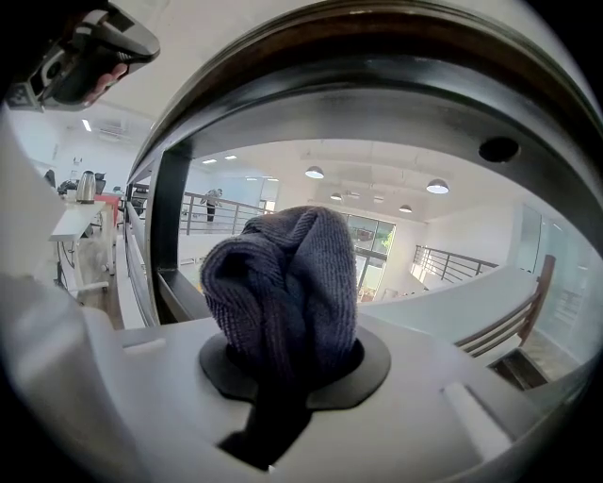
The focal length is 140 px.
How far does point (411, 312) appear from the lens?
909 millimetres

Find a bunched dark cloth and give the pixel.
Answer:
(283, 282)

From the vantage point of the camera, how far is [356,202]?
4.927 meters
